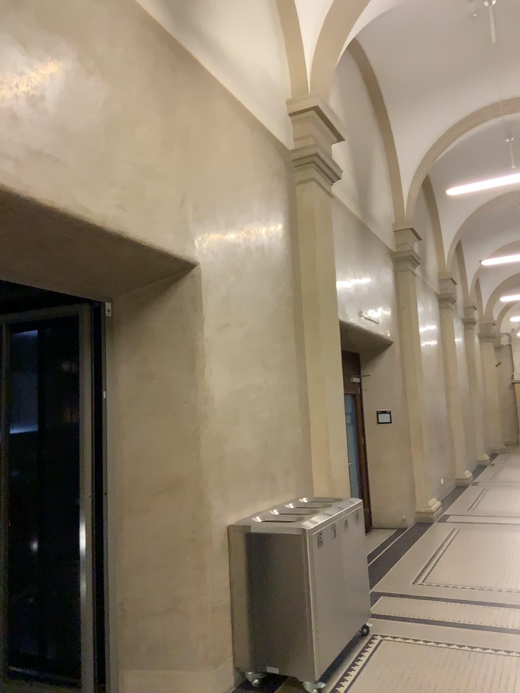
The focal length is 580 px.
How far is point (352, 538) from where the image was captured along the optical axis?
14.7 feet

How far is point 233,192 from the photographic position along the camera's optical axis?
444 centimetres

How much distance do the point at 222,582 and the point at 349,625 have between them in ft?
3.91

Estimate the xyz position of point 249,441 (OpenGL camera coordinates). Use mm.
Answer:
(-72, -760, -4273)

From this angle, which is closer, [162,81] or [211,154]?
[162,81]

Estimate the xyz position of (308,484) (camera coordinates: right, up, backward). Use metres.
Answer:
(0.43, -1.26, -4.98)

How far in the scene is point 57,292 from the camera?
11.7ft

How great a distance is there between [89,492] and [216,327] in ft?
4.47

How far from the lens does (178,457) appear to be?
3662 mm

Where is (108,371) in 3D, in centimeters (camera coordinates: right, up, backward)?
(-100, -21, -382)

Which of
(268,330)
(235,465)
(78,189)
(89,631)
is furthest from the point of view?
(268,330)

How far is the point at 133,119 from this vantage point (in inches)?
131

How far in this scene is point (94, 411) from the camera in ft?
12.4

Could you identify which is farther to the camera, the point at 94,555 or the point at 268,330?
the point at 268,330

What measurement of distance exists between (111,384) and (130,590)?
1.30 m

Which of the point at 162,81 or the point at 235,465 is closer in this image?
the point at 162,81

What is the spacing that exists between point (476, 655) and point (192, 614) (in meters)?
2.01

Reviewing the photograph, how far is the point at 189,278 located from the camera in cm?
377

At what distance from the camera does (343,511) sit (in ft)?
14.2

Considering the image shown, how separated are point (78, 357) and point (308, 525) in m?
1.89

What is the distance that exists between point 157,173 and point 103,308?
3.21ft

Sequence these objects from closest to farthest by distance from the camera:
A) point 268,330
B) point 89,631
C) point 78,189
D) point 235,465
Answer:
point 78,189 < point 89,631 < point 235,465 < point 268,330

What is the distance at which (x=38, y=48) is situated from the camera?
2.70 metres
